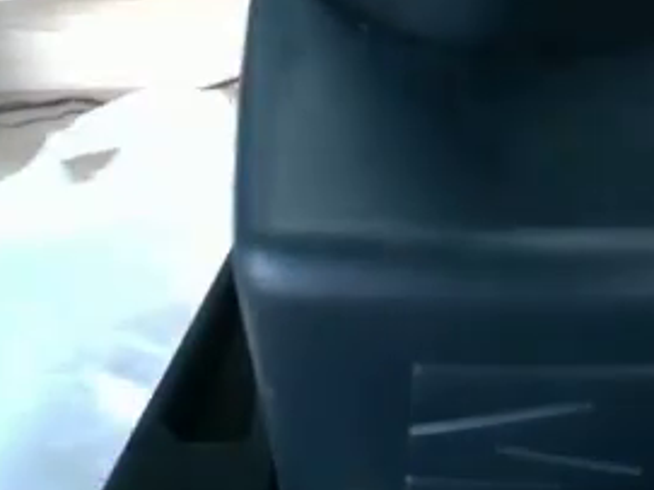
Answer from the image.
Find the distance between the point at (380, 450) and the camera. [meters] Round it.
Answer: Somewhere near 0.06 m.
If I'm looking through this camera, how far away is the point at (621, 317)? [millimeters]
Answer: Around 48 mm.
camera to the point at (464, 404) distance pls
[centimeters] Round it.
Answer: It's about 6 cm away.
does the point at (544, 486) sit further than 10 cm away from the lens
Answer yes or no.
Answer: No
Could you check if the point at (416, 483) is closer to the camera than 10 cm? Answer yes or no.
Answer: Yes
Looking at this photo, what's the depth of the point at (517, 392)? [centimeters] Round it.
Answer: 5 cm or so.
